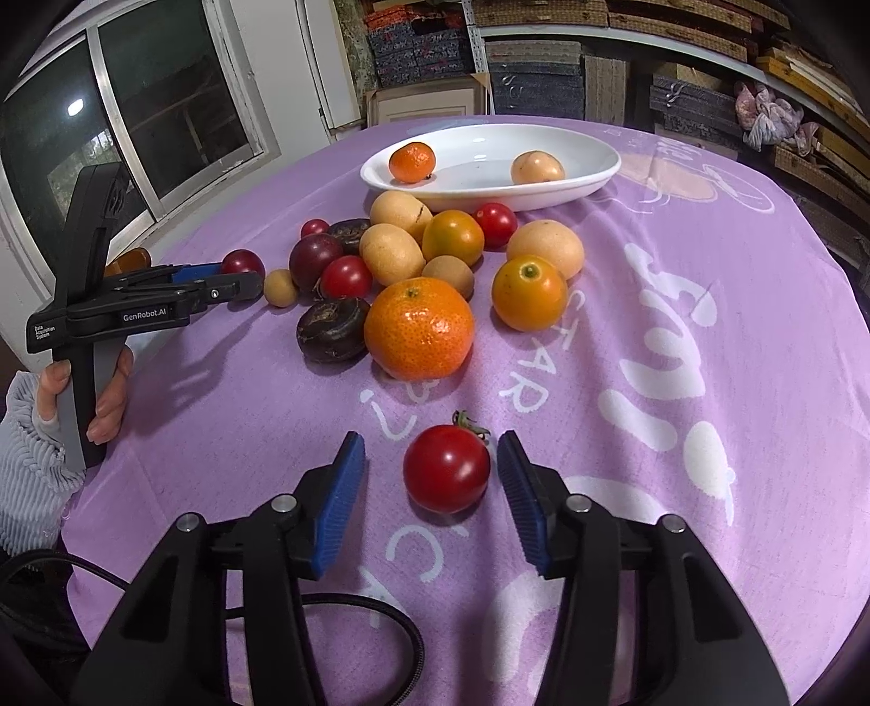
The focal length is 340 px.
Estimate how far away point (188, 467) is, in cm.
14.8
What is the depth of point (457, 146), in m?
0.361
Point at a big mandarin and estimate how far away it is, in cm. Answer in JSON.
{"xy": [418, 332], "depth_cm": 13.2}
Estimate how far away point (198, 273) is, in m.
0.215
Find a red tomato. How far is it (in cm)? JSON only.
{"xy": [445, 466], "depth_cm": 10.3}
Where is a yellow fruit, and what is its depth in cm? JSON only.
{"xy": [551, 241], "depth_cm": 16.9}
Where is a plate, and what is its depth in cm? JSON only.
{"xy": [476, 158], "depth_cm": 33.9}
